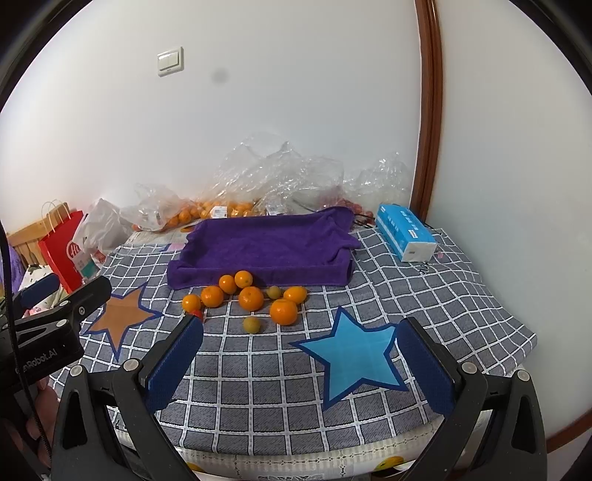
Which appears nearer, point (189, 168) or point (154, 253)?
point (154, 253)

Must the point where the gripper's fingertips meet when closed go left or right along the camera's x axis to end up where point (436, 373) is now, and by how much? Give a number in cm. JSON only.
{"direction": "right", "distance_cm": 5.0}

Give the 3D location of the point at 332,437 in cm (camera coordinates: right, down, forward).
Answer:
(3.7, 21.5, 19.9)

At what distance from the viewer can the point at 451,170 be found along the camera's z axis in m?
0.54

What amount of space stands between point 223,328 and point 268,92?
603mm

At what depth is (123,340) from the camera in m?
0.28

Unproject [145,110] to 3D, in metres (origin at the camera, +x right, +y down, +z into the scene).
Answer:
(-0.484, -0.443, 0.487)

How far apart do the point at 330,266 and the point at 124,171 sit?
2.491 feet

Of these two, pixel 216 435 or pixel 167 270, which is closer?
pixel 216 435

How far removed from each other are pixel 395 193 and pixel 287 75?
0.47m

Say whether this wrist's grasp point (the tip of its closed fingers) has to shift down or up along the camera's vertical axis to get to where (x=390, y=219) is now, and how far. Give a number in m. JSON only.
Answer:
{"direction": "up", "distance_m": 0.111}

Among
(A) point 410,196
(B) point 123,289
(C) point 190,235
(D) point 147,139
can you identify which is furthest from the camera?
(A) point 410,196

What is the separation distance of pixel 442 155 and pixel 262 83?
58.3 cm

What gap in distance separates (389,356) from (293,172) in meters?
0.46

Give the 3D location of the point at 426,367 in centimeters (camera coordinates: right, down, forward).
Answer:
(5.1, 4.7, 7.3)

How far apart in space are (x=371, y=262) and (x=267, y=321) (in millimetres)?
245

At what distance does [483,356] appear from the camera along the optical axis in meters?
0.24

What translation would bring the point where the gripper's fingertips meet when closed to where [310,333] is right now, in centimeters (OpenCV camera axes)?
(1.4, 8.7, 19.9)

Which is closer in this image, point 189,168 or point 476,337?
point 476,337

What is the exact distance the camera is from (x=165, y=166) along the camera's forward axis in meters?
0.61

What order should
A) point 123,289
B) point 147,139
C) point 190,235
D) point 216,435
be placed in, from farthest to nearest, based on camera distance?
point 147,139
point 190,235
point 123,289
point 216,435

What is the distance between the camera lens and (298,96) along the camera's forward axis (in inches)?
21.14

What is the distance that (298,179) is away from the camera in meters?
0.56

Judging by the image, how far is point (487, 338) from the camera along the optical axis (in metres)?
0.27

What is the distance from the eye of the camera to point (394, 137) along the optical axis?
0.62 meters

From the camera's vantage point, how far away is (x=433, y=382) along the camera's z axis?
2.62 inches

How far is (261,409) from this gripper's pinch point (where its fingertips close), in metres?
0.19
